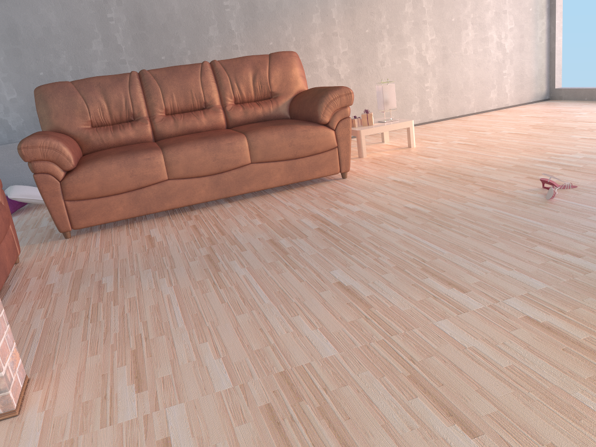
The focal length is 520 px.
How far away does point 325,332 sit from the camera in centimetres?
169

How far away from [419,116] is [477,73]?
2.84ft

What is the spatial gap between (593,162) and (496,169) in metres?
0.58

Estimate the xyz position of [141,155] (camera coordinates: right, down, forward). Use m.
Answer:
(-0.99, -0.43, 3.27)

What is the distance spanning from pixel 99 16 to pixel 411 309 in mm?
4087

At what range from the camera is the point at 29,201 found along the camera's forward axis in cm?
421

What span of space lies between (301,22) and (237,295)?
3.82 metres

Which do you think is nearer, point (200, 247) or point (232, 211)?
point (200, 247)

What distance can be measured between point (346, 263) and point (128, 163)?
1713 millimetres

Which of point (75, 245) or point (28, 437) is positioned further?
point (75, 245)

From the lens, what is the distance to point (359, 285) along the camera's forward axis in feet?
6.56

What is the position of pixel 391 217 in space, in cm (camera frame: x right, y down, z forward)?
(50, -3, 275)

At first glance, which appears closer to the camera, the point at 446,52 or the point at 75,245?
the point at 75,245

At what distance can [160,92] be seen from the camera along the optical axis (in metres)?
3.88

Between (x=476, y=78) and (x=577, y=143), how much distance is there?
2.35 meters

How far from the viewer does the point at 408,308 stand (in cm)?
177

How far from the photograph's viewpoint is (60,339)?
1914 mm

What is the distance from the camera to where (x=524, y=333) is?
60.0 inches

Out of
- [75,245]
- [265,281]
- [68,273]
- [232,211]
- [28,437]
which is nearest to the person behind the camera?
[28,437]

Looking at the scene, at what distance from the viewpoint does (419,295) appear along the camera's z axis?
185cm

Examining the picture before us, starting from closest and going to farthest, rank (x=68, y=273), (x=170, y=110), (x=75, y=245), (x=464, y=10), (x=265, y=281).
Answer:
(x=265, y=281), (x=68, y=273), (x=75, y=245), (x=170, y=110), (x=464, y=10)

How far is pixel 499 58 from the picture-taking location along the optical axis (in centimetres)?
597

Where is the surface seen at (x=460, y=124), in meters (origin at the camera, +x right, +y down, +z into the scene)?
(1.72, -1.06, 5.49)
